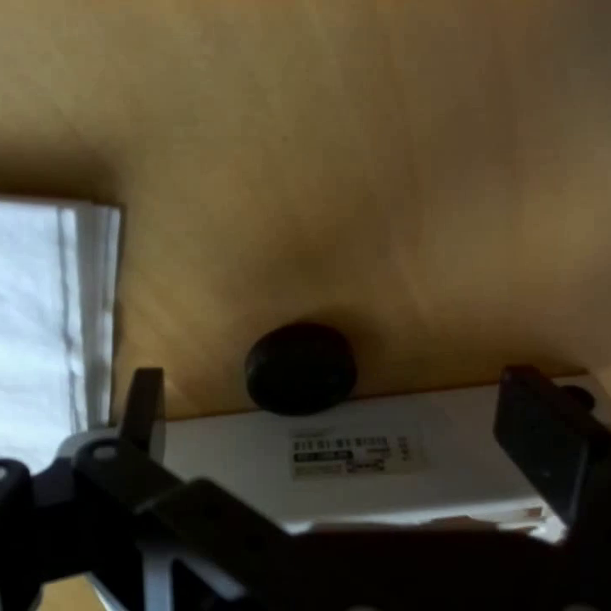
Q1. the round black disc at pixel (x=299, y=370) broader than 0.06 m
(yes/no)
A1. No.

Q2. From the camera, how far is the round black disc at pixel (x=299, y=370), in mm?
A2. 166 mm.

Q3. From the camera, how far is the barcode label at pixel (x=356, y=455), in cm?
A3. 17 cm.

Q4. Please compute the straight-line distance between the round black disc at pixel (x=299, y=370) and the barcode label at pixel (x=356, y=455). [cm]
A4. 3 cm.

